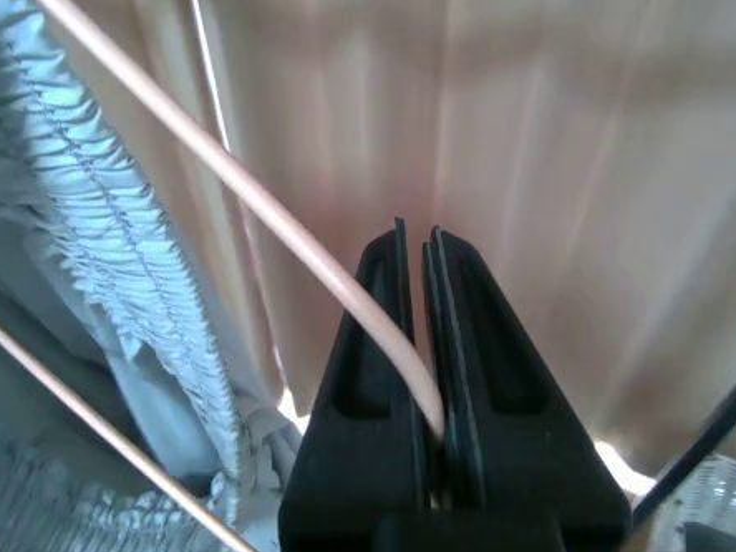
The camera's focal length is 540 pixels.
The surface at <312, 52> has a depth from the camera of 58.8 cm.
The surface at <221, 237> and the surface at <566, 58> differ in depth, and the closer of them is the surface at <566, 58>.
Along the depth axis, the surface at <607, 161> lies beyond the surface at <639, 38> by 11.7 cm.
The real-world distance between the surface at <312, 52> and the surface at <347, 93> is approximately 6.1 cm.
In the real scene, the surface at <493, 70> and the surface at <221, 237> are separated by 46.6 cm, point to point.
